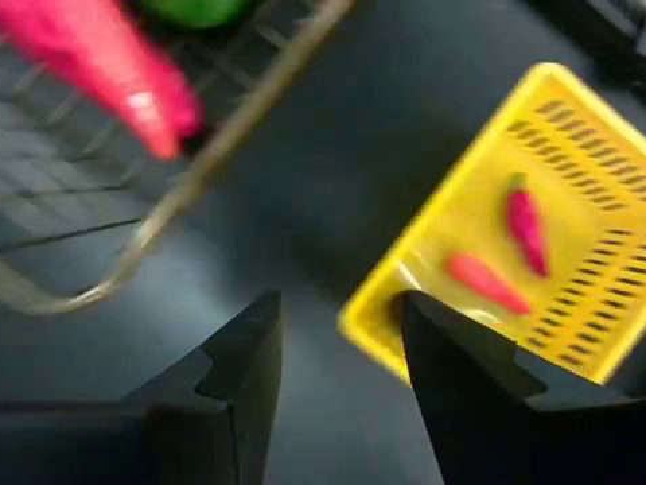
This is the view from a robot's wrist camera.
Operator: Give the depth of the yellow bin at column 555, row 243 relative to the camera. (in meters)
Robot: 0.257
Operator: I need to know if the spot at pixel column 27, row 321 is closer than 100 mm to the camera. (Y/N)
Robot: N
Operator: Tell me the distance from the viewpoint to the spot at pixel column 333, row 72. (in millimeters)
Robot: 250
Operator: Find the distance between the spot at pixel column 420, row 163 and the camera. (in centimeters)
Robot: 25.5
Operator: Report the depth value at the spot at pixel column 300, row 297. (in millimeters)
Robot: 250
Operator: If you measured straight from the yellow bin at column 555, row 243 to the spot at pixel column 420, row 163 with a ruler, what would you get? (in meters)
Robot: 0.091
